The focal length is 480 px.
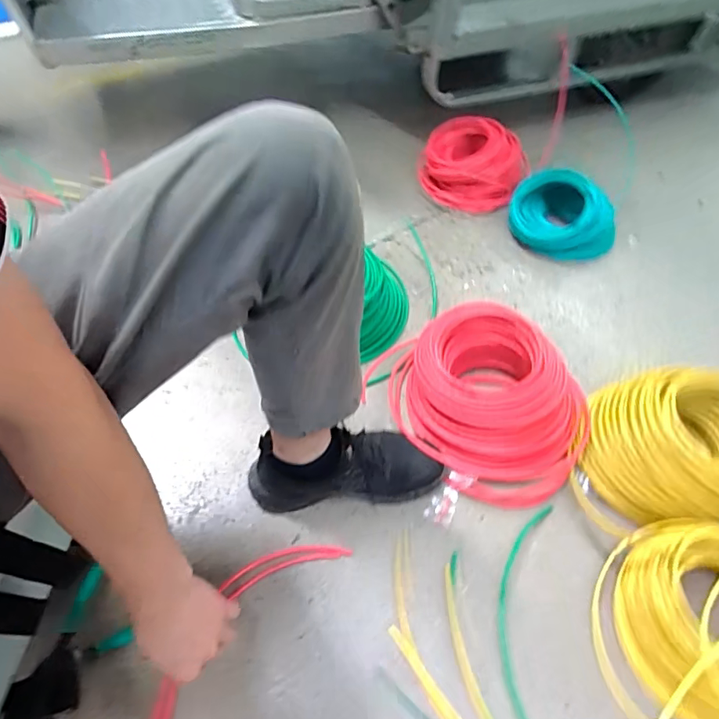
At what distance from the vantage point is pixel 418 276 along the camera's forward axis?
3.323ft

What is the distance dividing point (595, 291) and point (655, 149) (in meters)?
0.554

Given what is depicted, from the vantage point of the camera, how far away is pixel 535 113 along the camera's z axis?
124.2cm

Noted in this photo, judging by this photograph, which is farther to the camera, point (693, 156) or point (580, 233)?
point (693, 156)

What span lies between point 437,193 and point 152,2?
0.762m

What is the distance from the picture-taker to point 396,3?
1084 millimetres

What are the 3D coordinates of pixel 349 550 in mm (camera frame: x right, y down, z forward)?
(-13, 260, 650)

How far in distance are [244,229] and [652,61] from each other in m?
1.550

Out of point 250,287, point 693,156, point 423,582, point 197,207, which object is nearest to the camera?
point 197,207

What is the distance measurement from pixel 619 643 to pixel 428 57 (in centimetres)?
113.4

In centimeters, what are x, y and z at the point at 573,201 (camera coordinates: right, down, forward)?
(47.0, -34.7, 105.0)

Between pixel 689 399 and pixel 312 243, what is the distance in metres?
0.650

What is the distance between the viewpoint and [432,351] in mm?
719

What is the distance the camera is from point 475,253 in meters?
1.015

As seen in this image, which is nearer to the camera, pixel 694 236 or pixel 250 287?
pixel 250 287

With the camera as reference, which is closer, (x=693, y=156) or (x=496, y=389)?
(x=496, y=389)

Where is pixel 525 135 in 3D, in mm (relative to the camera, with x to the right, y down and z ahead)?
(445, -600, 1285)

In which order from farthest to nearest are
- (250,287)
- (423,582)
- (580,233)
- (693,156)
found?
(693,156) > (580,233) > (423,582) > (250,287)

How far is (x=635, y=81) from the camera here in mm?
1365

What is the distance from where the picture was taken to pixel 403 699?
0.552 m

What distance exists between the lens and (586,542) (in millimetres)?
652

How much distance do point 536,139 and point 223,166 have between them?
1224 mm

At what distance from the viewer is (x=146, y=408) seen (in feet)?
2.558
